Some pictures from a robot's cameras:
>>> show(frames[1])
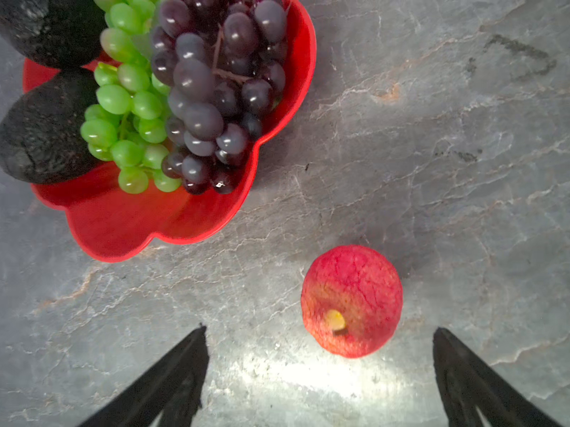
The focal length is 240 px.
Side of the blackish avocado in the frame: left.
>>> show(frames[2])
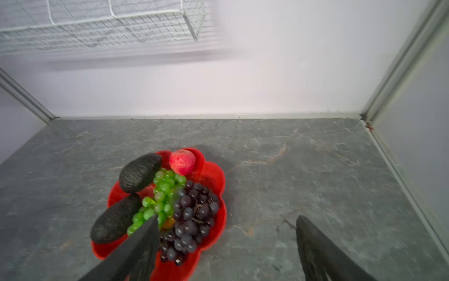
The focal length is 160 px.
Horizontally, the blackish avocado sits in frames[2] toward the left.
